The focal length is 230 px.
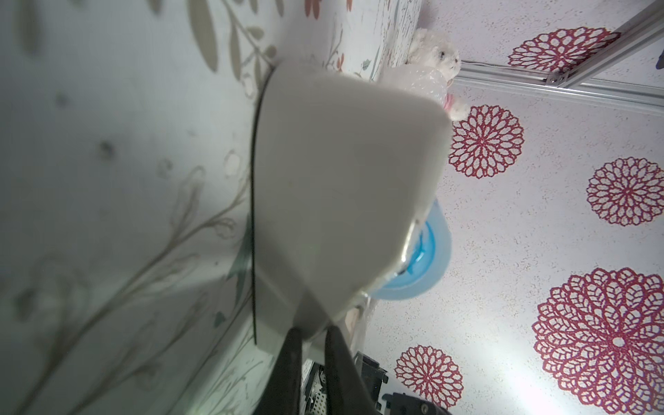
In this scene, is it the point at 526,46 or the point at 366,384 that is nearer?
the point at 366,384

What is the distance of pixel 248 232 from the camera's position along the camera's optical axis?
81mm

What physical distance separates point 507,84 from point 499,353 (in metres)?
0.764

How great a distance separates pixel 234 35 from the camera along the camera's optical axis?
0.166 feet

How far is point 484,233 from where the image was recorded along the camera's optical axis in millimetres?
726

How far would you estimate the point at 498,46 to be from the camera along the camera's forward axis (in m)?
0.583

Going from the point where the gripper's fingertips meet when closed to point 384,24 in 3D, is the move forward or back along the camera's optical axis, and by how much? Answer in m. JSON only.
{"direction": "forward", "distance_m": 0.091}

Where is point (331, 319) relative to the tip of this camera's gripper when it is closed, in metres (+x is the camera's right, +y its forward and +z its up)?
(0.005, -0.013, 0.013)

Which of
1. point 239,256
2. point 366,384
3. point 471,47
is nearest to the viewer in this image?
point 239,256

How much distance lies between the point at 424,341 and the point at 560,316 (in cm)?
38.3

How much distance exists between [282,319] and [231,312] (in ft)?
0.066

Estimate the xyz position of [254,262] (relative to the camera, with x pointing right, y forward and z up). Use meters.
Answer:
(-0.023, 0.087, -0.020)

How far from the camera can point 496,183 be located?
0.711 m

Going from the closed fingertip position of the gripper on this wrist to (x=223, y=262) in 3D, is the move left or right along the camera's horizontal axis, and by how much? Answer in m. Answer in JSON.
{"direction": "left", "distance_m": 0.029}

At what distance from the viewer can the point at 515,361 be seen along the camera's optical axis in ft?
2.332

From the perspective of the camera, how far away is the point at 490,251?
0.723 meters

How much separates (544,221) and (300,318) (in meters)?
0.898

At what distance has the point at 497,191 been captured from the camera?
711 millimetres

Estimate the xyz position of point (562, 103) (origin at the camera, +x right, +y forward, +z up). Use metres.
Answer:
(0.698, 0.655, 0.269)

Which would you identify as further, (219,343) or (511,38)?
(511,38)

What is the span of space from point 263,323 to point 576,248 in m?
0.945

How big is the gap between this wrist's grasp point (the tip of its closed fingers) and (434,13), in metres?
0.697

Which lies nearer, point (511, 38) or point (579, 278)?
point (511, 38)

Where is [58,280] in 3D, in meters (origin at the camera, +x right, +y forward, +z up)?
(-0.039, 0.035, -0.011)

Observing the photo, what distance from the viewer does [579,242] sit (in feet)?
2.144

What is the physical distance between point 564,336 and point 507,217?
0.350 metres

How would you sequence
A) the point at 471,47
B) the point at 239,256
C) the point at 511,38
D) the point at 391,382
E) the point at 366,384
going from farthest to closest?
the point at 391,382, the point at 471,47, the point at 511,38, the point at 366,384, the point at 239,256
